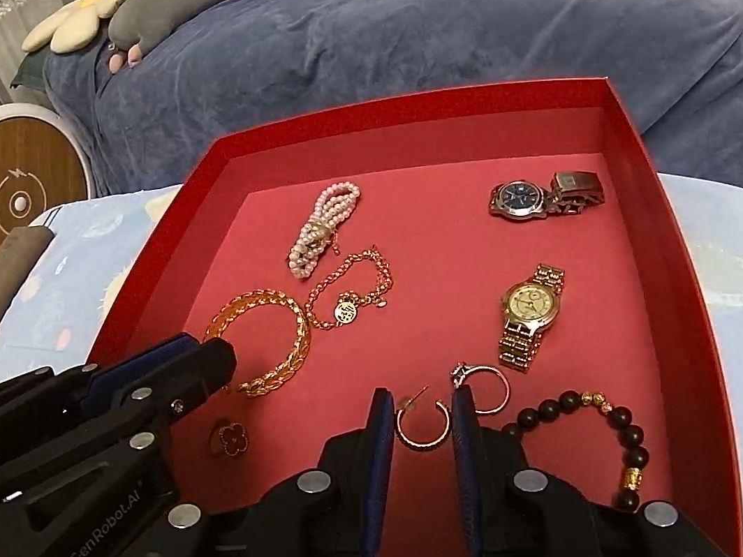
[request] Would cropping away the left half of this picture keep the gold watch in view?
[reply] Yes
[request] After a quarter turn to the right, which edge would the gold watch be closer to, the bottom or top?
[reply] Bottom
